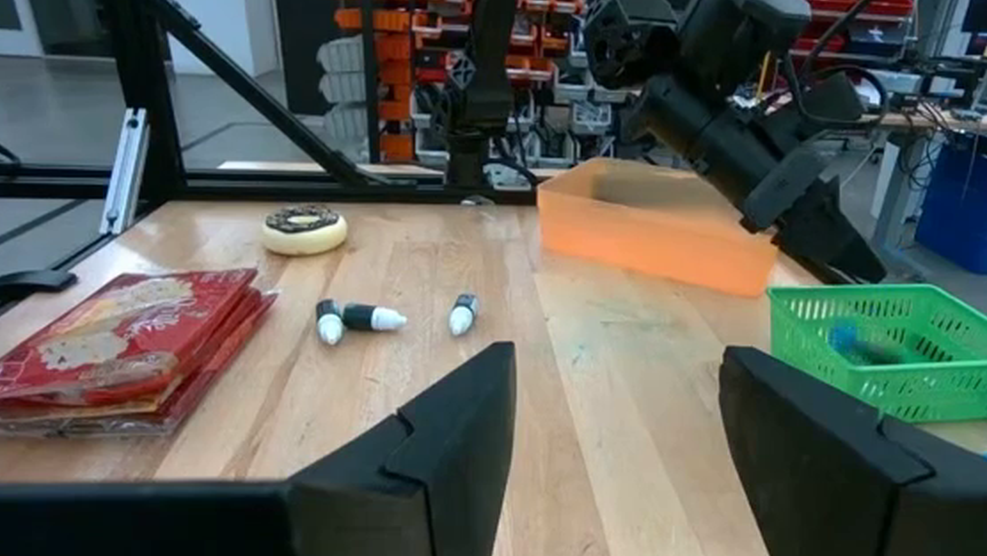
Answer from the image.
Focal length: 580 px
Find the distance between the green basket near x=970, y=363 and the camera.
~35.8 centimetres
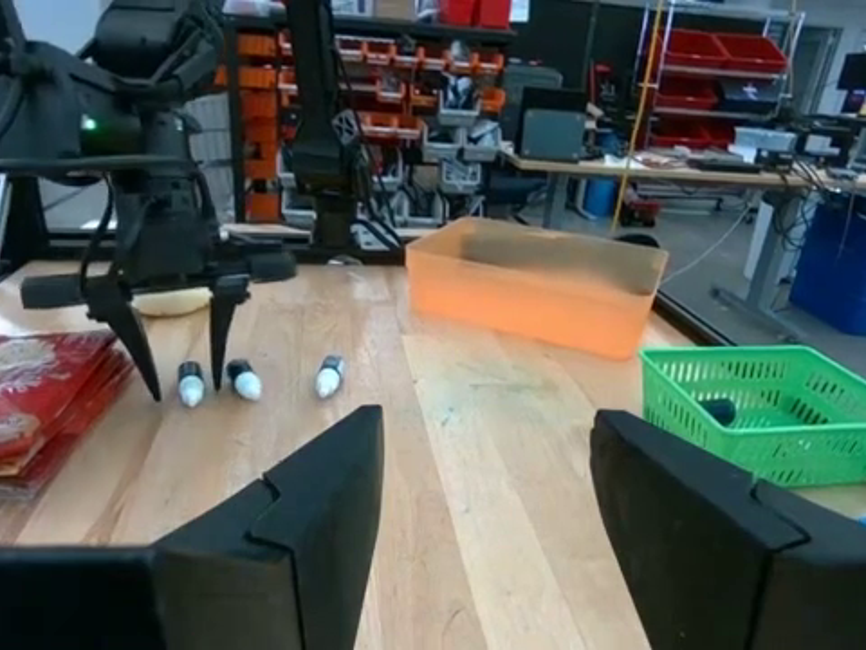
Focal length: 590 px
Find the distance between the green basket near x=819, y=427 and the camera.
~35.6 centimetres
